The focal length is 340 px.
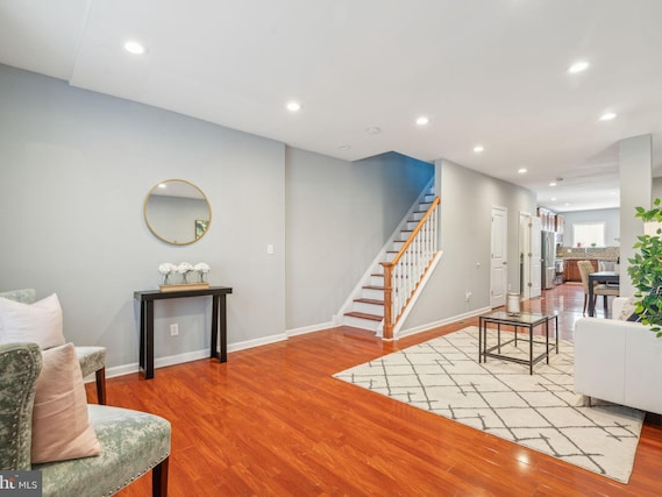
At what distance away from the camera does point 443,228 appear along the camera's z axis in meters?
5.38

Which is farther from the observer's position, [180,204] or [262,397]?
[180,204]

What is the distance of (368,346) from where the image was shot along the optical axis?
420 cm

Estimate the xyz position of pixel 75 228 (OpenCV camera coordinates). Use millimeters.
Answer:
(-2260, -174, 3039)

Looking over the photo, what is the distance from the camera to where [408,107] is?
3.44 metres

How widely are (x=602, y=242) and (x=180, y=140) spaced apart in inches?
560

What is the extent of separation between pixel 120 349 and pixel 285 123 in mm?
2868

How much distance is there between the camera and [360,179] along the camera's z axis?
18.8 ft

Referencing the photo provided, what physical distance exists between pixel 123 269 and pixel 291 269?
6.87 feet

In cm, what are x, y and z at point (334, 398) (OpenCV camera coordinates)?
(3, 120, 273)

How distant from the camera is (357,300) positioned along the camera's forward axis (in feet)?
18.0

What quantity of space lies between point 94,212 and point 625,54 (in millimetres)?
4472

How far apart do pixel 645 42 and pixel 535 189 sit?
6.35 m

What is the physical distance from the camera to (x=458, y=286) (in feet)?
18.8

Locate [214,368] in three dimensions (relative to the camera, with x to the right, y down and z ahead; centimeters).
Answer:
(-118, 122, 348)

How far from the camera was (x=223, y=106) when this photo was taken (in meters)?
3.41

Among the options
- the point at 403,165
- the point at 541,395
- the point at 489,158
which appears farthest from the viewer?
the point at 403,165

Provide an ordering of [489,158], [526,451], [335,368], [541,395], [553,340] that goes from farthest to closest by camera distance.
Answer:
[489,158] > [553,340] > [335,368] > [541,395] > [526,451]

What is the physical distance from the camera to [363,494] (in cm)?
167

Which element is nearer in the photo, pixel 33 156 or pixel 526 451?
pixel 526 451

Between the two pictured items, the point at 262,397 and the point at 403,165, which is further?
the point at 403,165

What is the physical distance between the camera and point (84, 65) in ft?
8.85

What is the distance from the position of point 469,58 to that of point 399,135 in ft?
5.81
